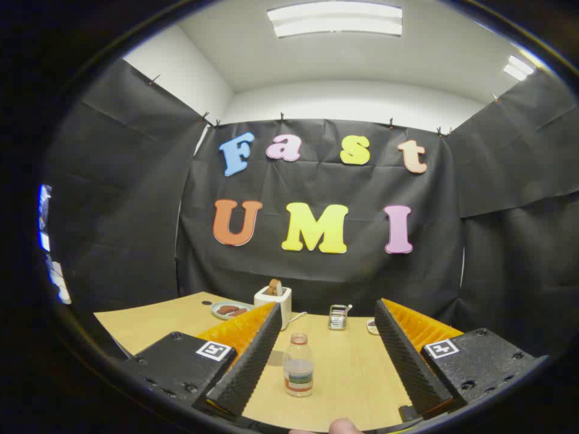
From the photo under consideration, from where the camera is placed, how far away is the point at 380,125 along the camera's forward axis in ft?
3.878

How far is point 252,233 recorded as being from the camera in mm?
1108

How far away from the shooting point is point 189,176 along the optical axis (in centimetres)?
132.2

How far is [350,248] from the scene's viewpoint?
37.77 inches

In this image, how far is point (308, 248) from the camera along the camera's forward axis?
1012mm

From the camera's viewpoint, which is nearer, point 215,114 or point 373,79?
point 373,79

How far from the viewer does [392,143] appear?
1110 mm

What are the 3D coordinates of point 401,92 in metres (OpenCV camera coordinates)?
(1.146, -1.662, 1.529)

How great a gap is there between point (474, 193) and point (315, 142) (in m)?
1.085

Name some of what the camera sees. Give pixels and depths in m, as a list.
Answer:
- small metal rack (338,316): 0.681 m
- plate (229,310): 0.760 m
- white toaster (265,298): 0.652 m
- bottle (298,364): 0.275 m

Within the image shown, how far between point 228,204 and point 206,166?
0.461 m

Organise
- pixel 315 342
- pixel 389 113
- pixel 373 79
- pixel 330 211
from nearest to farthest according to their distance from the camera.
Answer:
pixel 315 342 < pixel 330 211 < pixel 389 113 < pixel 373 79

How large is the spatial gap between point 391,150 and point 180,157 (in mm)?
1487

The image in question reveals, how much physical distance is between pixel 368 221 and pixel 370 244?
14.3 centimetres

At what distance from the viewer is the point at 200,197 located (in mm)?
1268

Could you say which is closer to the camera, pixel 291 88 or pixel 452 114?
pixel 452 114

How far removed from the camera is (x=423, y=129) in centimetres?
113.4

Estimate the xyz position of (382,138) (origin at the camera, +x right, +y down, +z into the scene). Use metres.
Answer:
(0.605, -0.626, 1.143)
